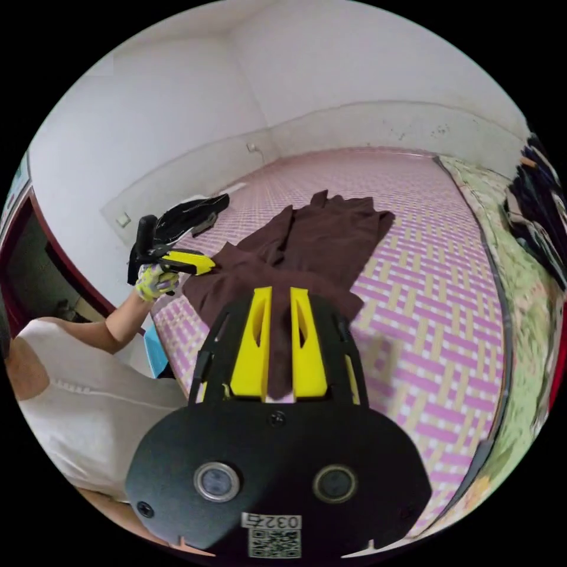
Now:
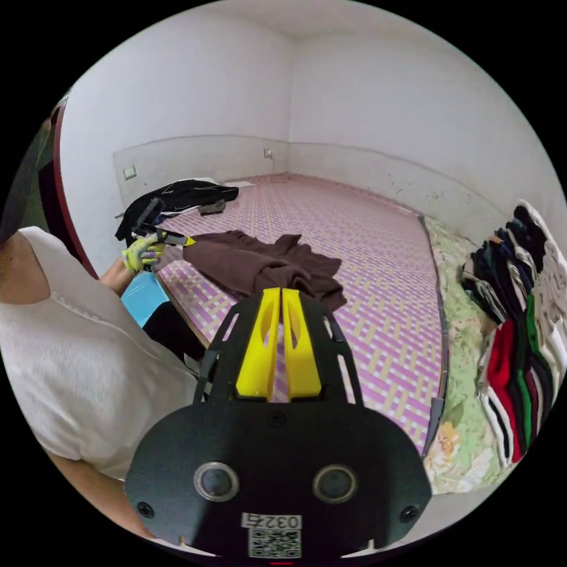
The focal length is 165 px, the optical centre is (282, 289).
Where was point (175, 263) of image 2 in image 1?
[165, 303]
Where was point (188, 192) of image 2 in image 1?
[178, 218]
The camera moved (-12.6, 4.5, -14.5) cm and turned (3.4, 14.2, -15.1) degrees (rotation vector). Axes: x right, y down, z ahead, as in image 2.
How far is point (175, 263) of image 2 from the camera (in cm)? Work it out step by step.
Same point in image 1: (165, 303)
Lens distortion: too large to triangulate
Estimated depth: about 52.0 cm
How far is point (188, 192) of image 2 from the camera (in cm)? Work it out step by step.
Same point in image 1: (178, 218)
Lens distortion: too large to triangulate
Estimated depth: about 99.2 cm
